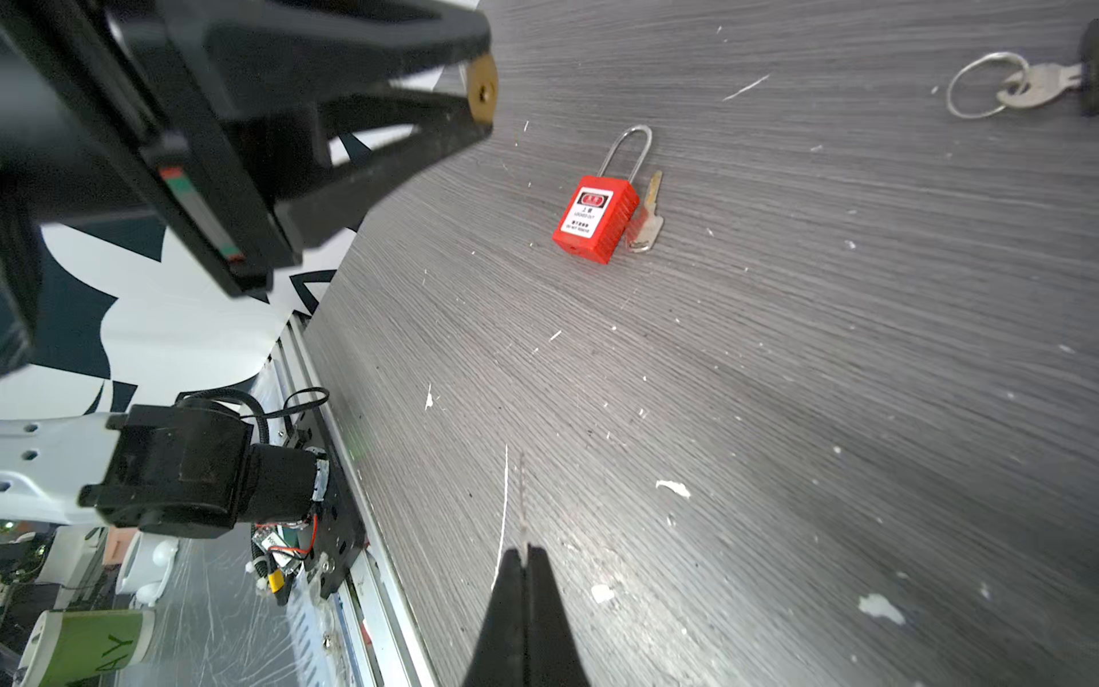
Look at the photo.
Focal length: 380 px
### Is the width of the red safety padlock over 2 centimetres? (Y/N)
Y

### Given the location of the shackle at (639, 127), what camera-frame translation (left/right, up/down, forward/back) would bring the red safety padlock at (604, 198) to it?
right: 2.5 centimetres, up: 4.8 centimetres and forward: 1.2 centimetres

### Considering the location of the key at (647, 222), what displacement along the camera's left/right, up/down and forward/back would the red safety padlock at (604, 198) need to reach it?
right: 2.5 centimetres, down: 1.5 centimetres and back: 0.3 centimetres

